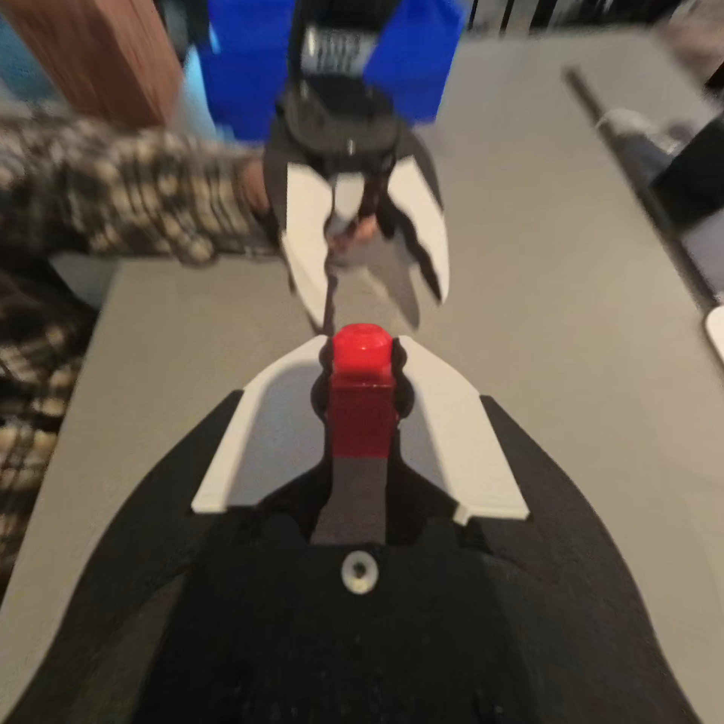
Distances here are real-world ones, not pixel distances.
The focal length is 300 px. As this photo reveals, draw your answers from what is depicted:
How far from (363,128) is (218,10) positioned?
1.469 ft

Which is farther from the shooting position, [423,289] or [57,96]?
[57,96]

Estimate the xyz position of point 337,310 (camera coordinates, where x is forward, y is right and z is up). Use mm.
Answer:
(296, -24, 50)

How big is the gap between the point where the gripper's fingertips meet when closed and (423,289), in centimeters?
18.2

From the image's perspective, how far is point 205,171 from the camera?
0.865ft

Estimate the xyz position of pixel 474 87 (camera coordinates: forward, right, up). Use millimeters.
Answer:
(448, 166, 405)

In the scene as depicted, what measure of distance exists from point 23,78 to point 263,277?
285.4 centimetres

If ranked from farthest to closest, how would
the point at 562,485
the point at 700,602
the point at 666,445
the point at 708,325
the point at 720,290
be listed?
the point at 720,290, the point at 708,325, the point at 666,445, the point at 700,602, the point at 562,485

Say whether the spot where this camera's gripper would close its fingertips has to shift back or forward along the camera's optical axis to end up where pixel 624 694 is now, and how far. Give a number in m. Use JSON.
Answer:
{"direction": "back", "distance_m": 0.105}

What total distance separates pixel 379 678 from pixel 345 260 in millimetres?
318

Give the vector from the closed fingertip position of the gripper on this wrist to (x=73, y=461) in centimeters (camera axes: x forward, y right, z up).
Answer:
(9.9, -23.0, -8.9)

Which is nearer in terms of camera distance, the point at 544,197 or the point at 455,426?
the point at 455,426

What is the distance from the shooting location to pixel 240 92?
0.339 m

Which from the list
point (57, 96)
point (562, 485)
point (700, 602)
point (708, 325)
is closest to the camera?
point (562, 485)

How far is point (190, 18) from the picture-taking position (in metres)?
1.584

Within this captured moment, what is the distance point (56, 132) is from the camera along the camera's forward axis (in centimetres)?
28.7

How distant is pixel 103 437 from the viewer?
0.250 metres

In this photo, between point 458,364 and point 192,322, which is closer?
point 458,364

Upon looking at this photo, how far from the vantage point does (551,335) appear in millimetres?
281

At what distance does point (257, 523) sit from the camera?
62mm

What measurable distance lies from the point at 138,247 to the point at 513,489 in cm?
38.9

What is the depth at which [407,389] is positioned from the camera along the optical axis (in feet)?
0.315

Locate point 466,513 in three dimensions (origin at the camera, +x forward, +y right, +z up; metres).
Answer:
(0.062, 0.021, -0.031)

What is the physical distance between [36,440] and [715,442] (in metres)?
0.578

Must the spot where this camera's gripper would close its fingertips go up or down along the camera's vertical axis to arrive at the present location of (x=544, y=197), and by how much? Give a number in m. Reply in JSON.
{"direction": "up", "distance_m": 0.182}

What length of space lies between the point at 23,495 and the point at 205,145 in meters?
0.347

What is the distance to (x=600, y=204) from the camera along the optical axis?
347 mm
